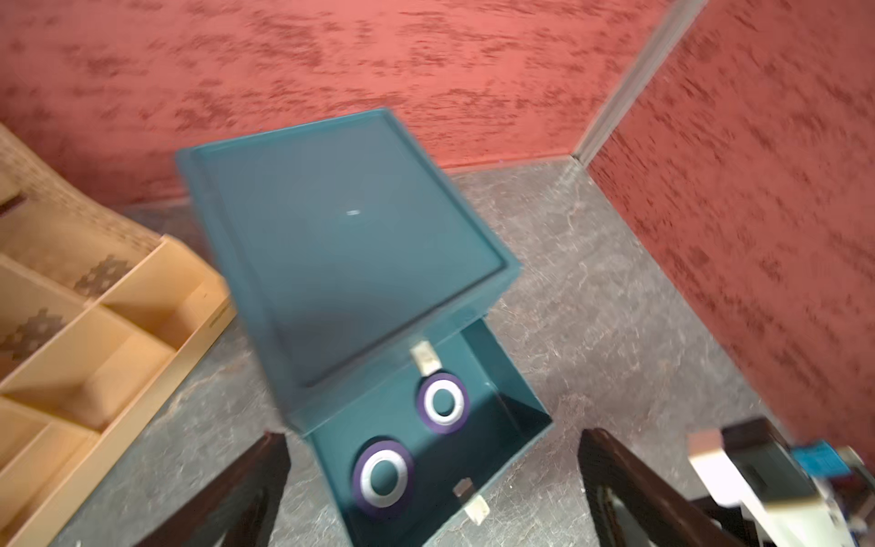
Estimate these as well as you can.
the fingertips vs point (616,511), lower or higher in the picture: higher
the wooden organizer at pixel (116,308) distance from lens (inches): 11.8
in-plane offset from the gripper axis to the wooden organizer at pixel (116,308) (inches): left: 12.2; down: 3.1
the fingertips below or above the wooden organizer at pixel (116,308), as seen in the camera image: below
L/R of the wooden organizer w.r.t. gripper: left
